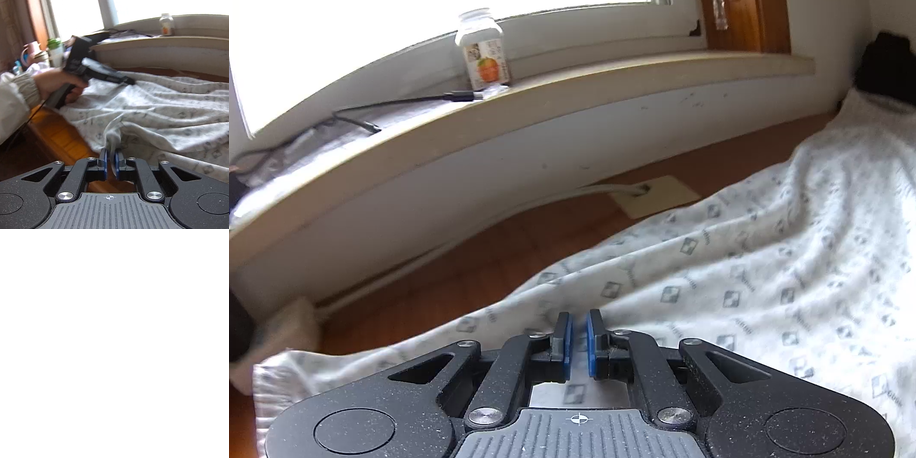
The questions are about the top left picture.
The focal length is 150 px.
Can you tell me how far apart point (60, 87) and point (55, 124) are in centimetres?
8.3

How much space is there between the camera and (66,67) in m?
0.272

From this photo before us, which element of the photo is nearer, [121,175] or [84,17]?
[121,175]

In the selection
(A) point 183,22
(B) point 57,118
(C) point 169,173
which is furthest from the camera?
(A) point 183,22

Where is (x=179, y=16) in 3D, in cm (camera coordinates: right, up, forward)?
(24.7, 36.0, 42.9)

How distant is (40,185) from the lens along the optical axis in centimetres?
5.9

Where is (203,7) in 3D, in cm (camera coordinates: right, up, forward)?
(33.3, 38.8, 36.8)

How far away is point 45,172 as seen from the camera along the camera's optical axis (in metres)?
0.075

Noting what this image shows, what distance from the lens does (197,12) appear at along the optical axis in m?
0.397

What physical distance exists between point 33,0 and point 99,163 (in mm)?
1413

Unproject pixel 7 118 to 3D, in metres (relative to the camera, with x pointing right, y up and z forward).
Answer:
(-0.221, -0.008, 0.255)

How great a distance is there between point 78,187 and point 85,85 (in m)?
0.272

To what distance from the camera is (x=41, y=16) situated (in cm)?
95.7

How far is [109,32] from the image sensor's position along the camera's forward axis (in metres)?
0.639

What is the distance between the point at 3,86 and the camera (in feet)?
0.791

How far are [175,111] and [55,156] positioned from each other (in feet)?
0.693

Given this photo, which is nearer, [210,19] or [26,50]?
[210,19]

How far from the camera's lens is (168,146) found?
14.6 centimetres

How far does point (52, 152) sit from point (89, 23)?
0.830 m

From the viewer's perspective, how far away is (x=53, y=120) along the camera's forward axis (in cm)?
33.0

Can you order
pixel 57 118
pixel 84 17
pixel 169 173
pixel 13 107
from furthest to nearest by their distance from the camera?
pixel 84 17, pixel 57 118, pixel 13 107, pixel 169 173

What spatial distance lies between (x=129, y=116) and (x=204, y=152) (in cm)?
10.5

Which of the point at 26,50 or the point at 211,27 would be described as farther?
the point at 26,50
